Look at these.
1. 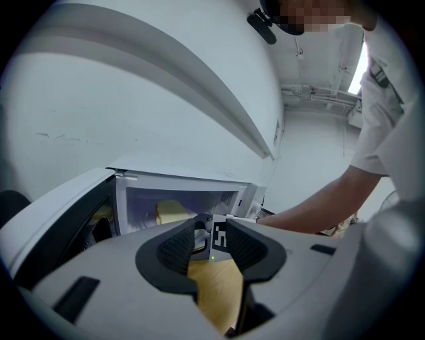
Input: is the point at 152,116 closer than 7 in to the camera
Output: No
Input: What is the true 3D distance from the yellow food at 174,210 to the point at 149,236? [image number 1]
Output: About 11.3 in
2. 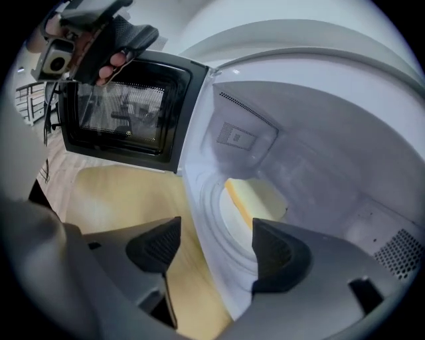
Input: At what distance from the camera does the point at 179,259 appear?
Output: About 4.9 in
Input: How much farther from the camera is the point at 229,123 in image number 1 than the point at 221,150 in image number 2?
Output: 24.9 in
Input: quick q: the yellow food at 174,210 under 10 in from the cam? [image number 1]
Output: No
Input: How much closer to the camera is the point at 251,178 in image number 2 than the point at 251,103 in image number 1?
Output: 19.3 in
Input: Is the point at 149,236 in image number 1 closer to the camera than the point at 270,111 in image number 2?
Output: Yes
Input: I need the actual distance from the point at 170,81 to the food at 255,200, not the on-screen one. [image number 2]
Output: About 10.1 in
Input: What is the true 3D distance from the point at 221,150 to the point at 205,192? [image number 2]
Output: About 5.3 in
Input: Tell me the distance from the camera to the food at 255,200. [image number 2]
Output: About 6.6 in
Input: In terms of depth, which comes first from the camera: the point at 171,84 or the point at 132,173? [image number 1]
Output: The point at 132,173
